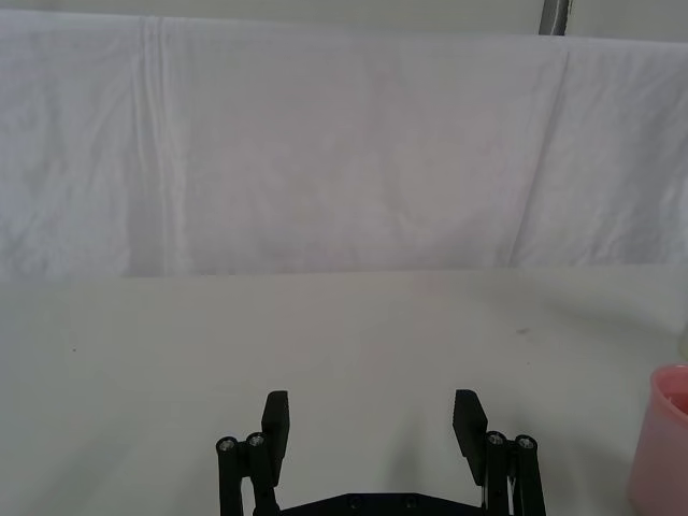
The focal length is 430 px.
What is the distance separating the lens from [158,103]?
19.94 inches

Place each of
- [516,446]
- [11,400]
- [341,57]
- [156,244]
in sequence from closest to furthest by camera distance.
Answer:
[516,446] → [11,400] → [341,57] → [156,244]

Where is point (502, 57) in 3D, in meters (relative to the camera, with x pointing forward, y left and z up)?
(0.528, -0.193, 0.251)

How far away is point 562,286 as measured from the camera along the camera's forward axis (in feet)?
1.877

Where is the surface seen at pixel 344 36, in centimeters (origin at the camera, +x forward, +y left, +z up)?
(49.6, 0.4, 26.0)

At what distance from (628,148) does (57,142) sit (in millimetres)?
764

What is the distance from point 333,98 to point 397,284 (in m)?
0.250

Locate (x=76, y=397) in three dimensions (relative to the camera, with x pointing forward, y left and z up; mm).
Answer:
(364, 233, -120)

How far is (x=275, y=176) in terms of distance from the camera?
568 millimetres

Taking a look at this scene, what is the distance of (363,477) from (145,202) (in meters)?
0.445

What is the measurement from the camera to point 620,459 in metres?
0.318

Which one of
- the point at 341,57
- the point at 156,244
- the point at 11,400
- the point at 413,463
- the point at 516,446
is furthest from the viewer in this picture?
the point at 156,244

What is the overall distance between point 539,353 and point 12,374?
0.504 metres

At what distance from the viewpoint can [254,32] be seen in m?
0.482

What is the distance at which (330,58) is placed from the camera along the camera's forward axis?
0.505m

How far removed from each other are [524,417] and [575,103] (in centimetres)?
43.4

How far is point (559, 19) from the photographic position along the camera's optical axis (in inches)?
22.88

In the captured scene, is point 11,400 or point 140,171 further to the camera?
point 140,171

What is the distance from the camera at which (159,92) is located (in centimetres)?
50.1

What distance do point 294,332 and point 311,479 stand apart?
178 millimetres

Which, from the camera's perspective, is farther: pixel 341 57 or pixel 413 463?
pixel 341 57

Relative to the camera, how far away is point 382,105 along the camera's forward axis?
0.540m

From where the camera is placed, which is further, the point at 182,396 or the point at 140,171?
the point at 140,171
